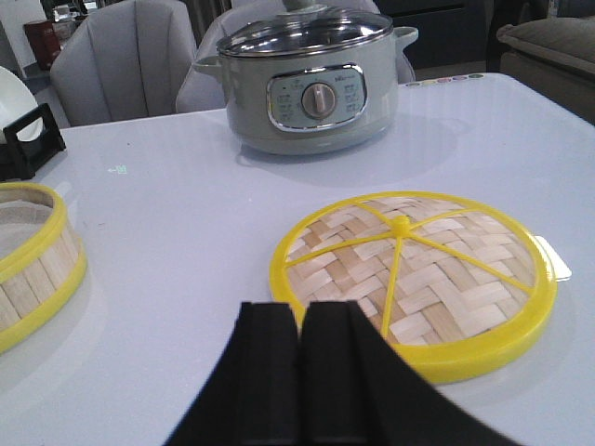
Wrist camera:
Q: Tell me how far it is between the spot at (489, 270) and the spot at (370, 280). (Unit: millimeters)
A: Somewhere around 85 millimeters.
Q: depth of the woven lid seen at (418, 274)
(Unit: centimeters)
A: Close to 32.9 centimeters.
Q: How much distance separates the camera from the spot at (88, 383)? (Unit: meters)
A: The spot at (88, 383) sits about 0.328 meters away.
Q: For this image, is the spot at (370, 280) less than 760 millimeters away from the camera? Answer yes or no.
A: Yes
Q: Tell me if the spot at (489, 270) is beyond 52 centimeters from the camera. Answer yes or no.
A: No
